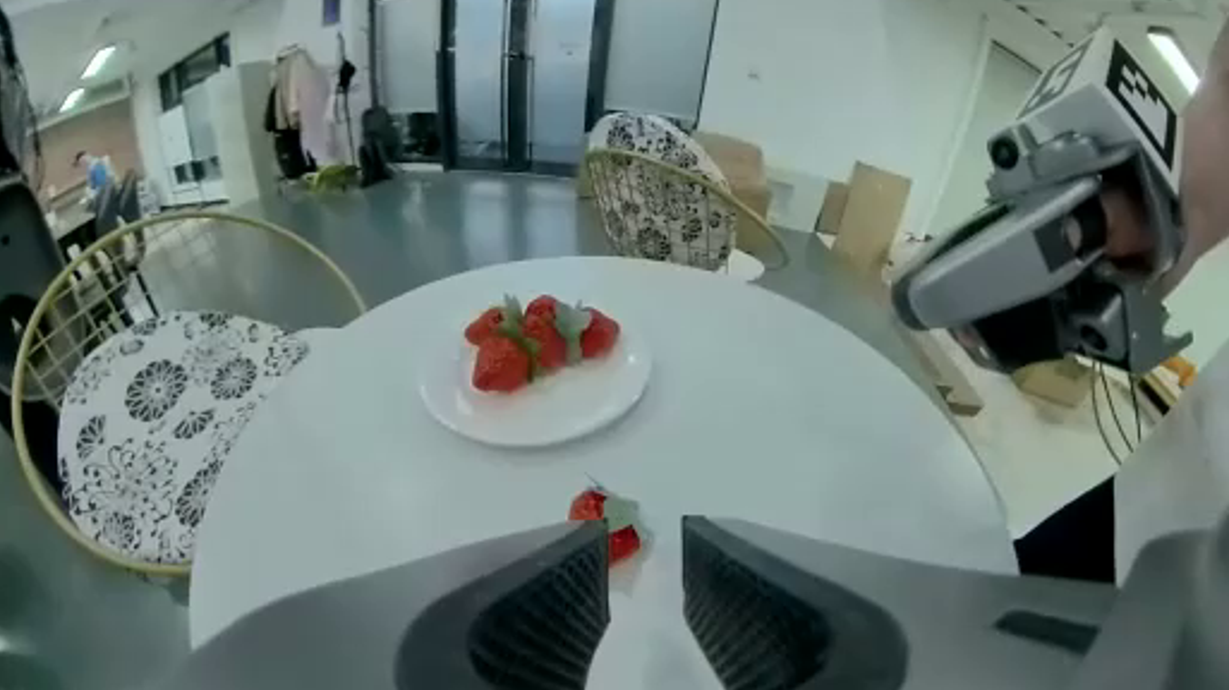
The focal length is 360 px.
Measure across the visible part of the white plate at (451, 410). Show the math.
Real size ≈ 14.1 cm
Opposite edges: (423, 400), (647, 378)
Apparent size = sqrt((647 - 423)^2 + (400 - 378)^2) = 225 px
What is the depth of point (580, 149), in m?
3.213
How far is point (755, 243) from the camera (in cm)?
241.2
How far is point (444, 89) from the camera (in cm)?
281.2
